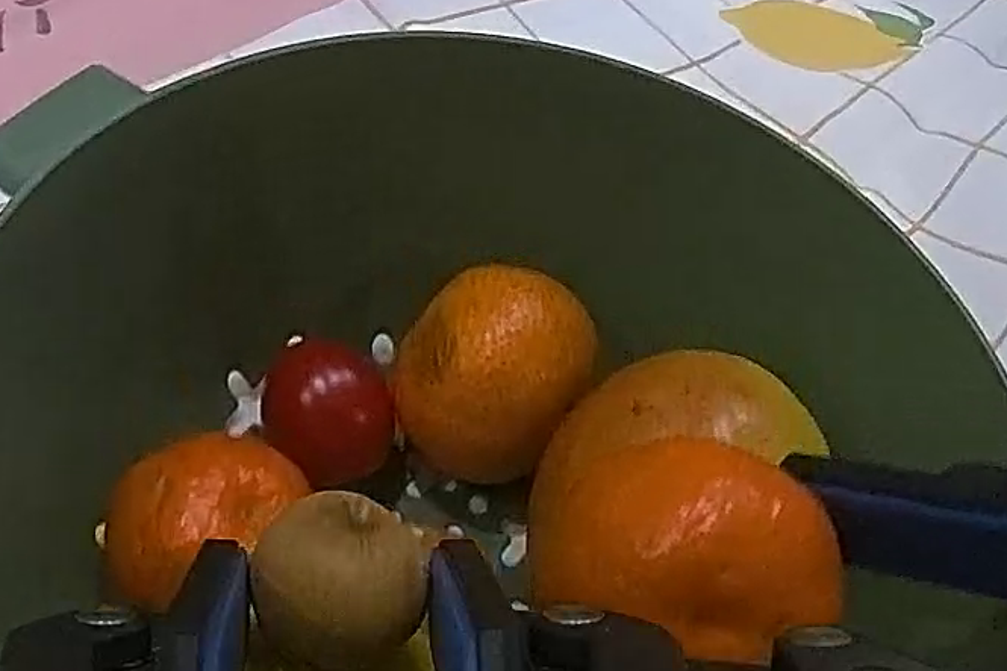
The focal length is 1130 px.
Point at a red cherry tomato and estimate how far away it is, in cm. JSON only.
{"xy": [332, 412], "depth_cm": 23.6}
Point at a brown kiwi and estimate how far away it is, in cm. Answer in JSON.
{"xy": [342, 582], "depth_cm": 14.1}
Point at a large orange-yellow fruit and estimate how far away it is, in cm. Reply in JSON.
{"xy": [680, 405], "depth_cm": 20.9}
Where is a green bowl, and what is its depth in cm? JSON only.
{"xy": [347, 155], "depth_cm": 23.7}
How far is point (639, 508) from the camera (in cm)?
15.3
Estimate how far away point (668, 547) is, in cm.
14.8
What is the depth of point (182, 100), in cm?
20.8
